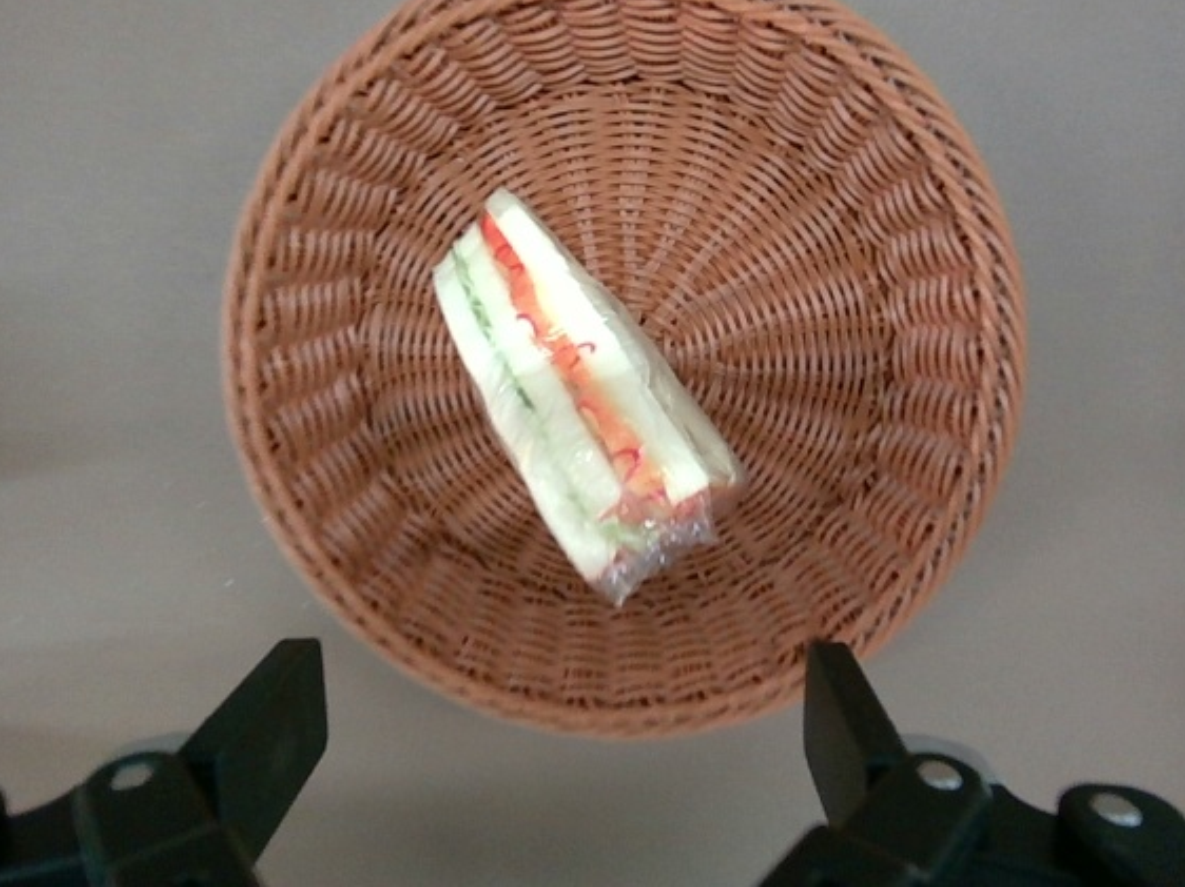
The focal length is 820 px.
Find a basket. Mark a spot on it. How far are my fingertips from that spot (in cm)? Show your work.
Where the fingertips would meet: at (571, 654), depth ≈ 16.3 cm
Basket: at (745, 161), depth ≈ 33.1 cm
Ahead = object depth - fingertip depth = 33.1 - 16.3 = 16.8 cm
Right of the fingertips ≈ 5.8 cm
Down from the fingertips ≈ -14.6 cm
Straight-line distance = sqrt(ahead^2 + right^2 + down^2) = sqrt(16.8^2 + 5.8^2 + (-14.6)^2) = 23.0 cm
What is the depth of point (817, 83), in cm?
29.5
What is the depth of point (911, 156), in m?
0.291
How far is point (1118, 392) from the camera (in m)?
0.352
